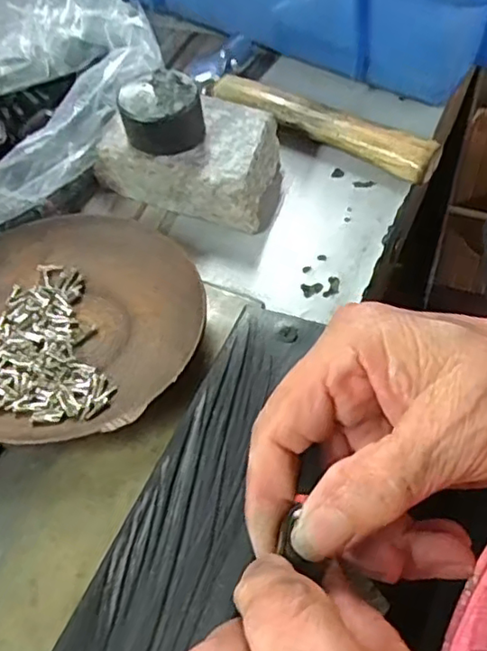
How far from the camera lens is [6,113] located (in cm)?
36.4

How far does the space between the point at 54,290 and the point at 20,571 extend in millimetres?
122

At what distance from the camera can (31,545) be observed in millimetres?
219

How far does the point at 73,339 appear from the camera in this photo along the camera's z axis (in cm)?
26.7

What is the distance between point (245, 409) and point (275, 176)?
146mm

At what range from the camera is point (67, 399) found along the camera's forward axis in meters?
0.24

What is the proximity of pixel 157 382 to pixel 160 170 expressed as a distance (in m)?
0.11

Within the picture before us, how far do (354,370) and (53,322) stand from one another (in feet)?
0.49

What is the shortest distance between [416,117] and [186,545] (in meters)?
0.29

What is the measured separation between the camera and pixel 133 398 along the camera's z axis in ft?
0.79

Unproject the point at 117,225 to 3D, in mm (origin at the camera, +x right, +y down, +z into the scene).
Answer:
(-56, -43, 293)

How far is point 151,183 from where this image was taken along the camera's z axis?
0.31m

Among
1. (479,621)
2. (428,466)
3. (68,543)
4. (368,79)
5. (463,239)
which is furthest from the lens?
(463,239)

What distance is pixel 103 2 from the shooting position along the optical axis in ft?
1.17

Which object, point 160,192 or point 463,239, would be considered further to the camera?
point 463,239

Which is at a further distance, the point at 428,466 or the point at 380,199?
the point at 380,199

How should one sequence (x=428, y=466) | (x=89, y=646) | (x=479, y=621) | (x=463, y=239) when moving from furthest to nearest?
(x=463, y=239) → (x=479, y=621) → (x=89, y=646) → (x=428, y=466)

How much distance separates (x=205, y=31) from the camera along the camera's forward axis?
0.43 meters

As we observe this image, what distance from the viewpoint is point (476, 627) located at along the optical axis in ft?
0.81

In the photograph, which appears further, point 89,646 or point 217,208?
point 217,208

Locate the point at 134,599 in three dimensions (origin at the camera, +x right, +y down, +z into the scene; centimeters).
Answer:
(-3.5, 9.2, 19.5)

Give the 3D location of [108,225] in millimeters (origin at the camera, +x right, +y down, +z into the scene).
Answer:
(-60, -43, 294)

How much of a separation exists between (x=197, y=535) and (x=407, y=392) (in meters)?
0.09
